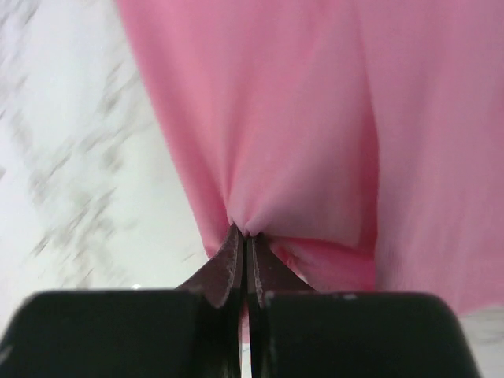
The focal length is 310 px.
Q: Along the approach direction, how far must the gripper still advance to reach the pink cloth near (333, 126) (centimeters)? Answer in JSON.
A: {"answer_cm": 2.5}
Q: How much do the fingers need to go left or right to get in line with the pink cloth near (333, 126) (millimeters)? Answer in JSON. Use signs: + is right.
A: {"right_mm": 38}
